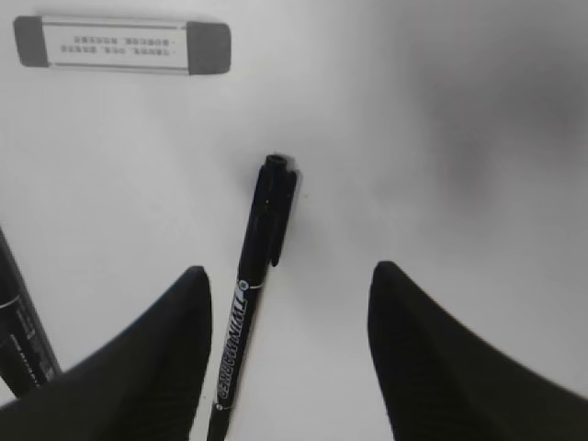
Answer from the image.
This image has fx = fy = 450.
Q1. closer to camera: the spot at pixel (422,169) or the spot at pixel (300,351)?
A1. The spot at pixel (422,169).

Q2. How far away from the viewer does the spot at pixel (110,146) sit?
A2. Approx. 15.9 centimeters.

Q3. How far away does the spot at pixel (355,226) sit from the point where this was shot?
A3. Approx. 16.5 centimeters.

Q4. Need the farther of the spot at pixel (376,386) and the spot at pixel (365,66) from the camera.
A4. The spot at pixel (376,386).

